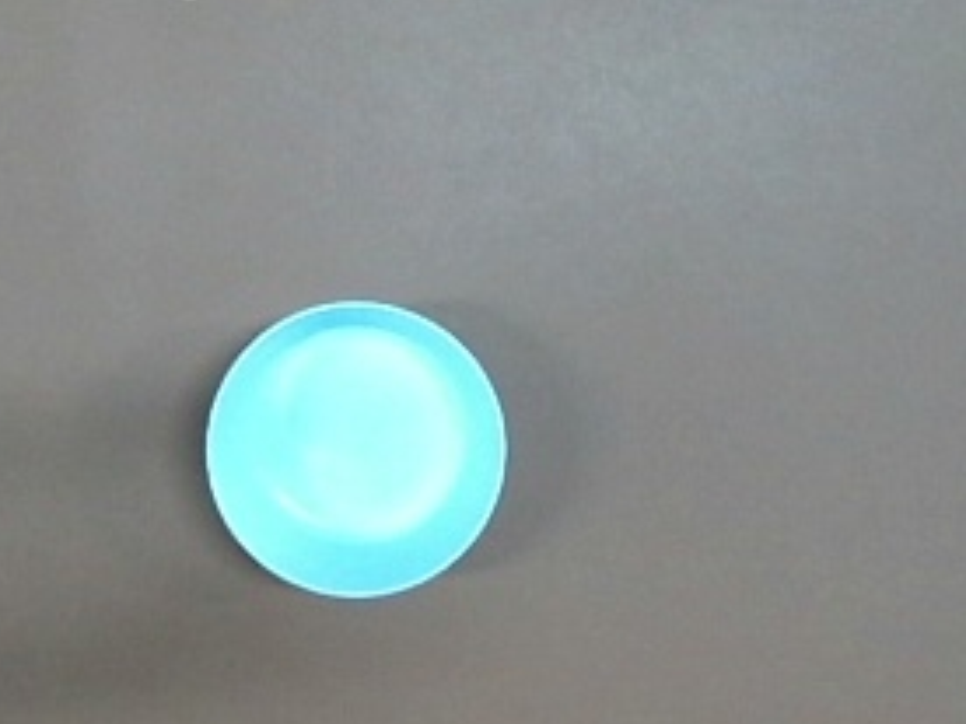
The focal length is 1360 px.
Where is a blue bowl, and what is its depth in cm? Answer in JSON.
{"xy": [358, 435], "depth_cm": 58.5}
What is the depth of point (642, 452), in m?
0.592
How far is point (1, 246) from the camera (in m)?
0.573
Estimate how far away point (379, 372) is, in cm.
57.9
